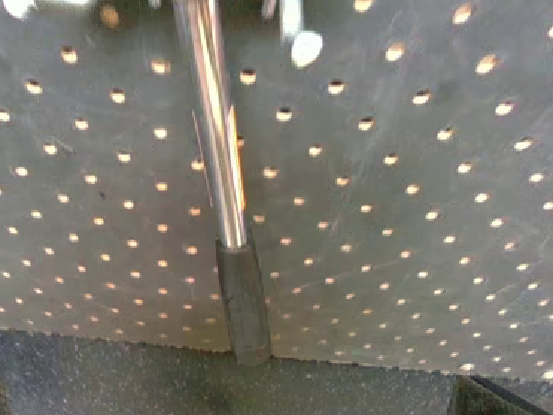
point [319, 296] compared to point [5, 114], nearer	point [5, 114]
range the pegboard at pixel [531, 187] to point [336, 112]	0.078m
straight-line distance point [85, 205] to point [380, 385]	0.208m
